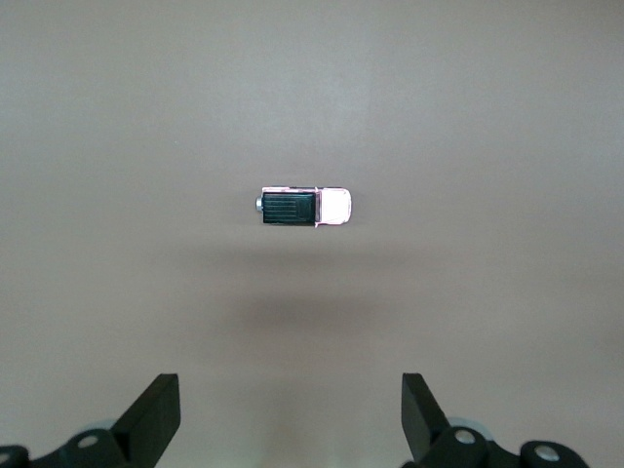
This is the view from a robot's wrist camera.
Tell me if the surface at (x=116, y=151) is nearer to the camera than 10 in.
(a) No (b) Yes
-> (a) No
How far is the surface at (x=393, y=332) to the surface at (x=546, y=196)?
(a) 8.1 in (b) 11.9 in
-> (b) 11.9 in
Give me the depth of the surface at (x=286, y=423).
(a) 24.5 in (b) 12.6 in (c) 6.4 in (d) 47.9 in
-> (a) 24.5 in
I want to know how far the surface at (x=116, y=151) is from the surface at (x=245, y=433).
(a) 2.0 in (b) 9.1 in (c) 4.3 in (d) 19.2 in
-> (d) 19.2 in
